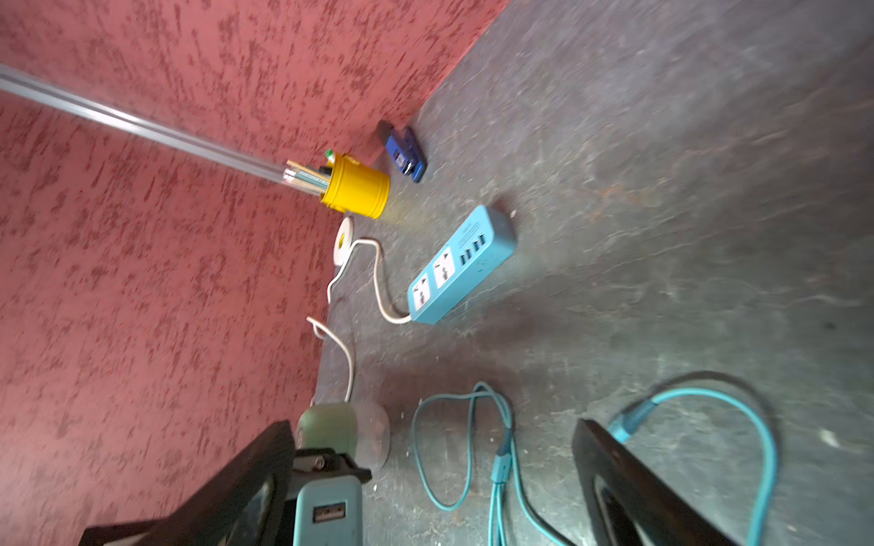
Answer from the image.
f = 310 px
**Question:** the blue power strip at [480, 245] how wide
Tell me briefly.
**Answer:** Something like 2.2 in.

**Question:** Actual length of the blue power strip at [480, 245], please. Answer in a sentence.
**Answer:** It's about 6.2 in long.

